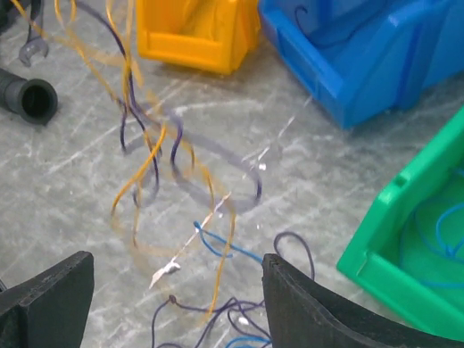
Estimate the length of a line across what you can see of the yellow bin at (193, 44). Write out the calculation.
Real size ≈ 13.2 cm
Edge pixels: (137, 37), (258, 37)
Size in pixels = 258 − 137 = 121 px
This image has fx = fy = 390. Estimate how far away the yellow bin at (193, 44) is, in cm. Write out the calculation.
Depth = focal length × real size / size in pixels = 390 × 13.2 / 121 = 42.5 cm
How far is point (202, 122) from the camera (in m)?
0.41
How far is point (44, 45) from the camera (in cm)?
55.6
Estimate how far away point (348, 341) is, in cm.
6.7
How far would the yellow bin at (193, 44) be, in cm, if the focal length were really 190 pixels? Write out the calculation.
Depth = focal length × real size / size in pixels = 190 × 13.2 / 121 = 20.7 cm
